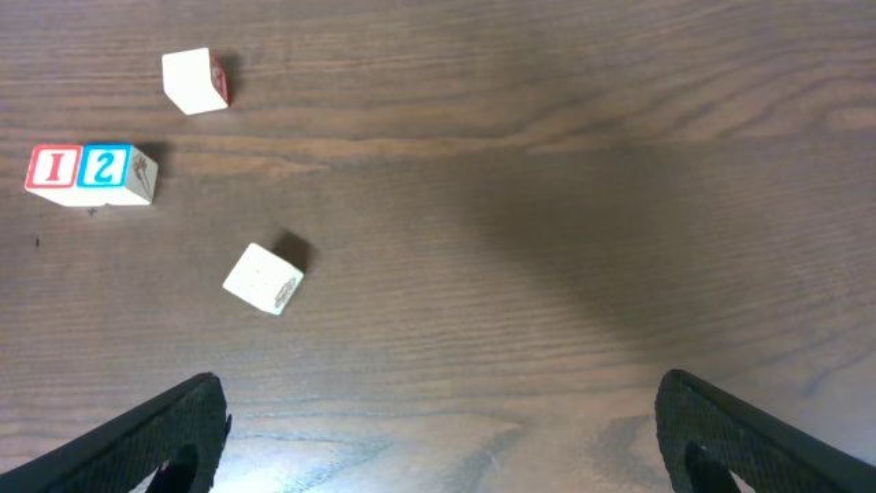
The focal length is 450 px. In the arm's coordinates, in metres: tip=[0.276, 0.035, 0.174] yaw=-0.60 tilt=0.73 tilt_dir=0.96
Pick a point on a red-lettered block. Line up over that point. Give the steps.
Red-lettered block: pixel (56, 158)
Spot straight below the gripper: (430, 390)
Offset right in the picture ~ -0.234 m
Offset up in the picture ~ 0.134 m
Picture right, in the arm's axes = (cos(yaw), sin(yaw)) = (cos(-0.60), sin(-0.60)) = (0.825, -0.565)
Picture up, in the arm's axes = (-sin(yaw), cos(yaw)) = (0.565, 0.825)
Move = offset right * picture right + offset up * picture up = -0.234 * (0.825, -0.565) + 0.134 * (0.565, 0.825) = (-0.117, 0.243) m
New position = tip + move = (0.276, 0.035) + (-0.117, 0.243) = (0.159, 0.278) m
Length of the move = sqrt((-0.117)**2 + 0.243**2) = 0.270 m
Lined up before moving (within 0.02 m)? 0.270 >= 0.02, so no
